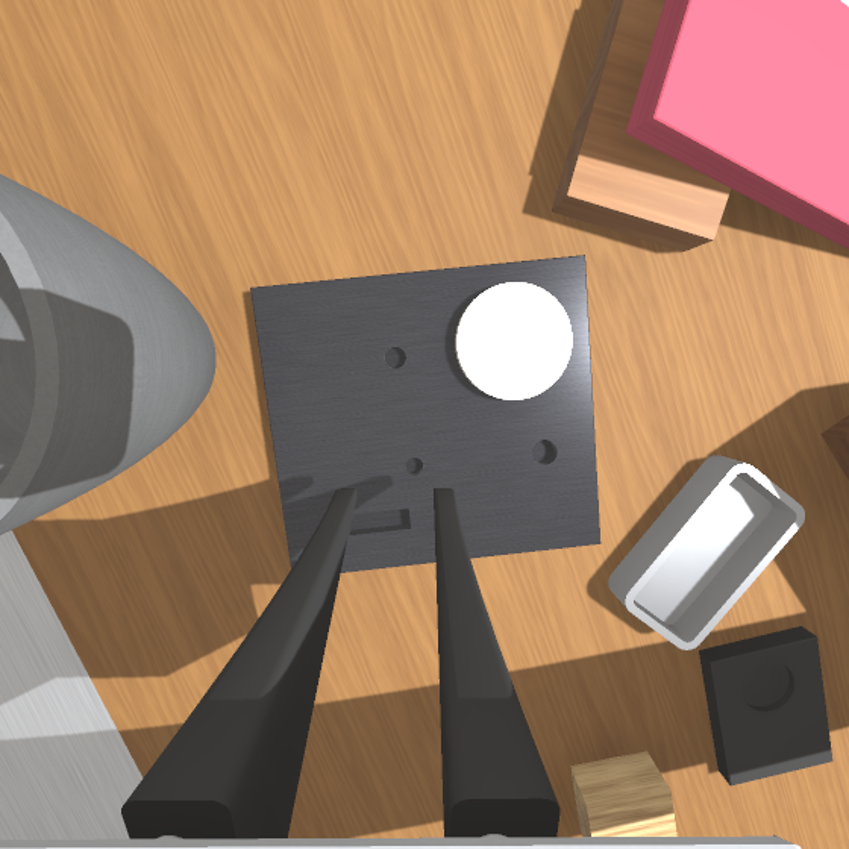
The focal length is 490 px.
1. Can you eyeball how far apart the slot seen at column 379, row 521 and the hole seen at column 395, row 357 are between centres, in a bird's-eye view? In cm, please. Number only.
7
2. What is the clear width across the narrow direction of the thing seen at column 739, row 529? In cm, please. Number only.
3
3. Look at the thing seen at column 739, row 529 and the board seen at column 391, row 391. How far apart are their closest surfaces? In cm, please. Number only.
2
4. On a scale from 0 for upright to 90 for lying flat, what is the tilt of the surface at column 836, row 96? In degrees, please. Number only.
75
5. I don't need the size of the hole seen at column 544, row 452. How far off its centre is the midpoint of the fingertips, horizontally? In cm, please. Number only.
6
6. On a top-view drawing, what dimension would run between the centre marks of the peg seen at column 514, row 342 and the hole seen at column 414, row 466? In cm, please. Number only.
6
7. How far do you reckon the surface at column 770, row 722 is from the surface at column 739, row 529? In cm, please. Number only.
9
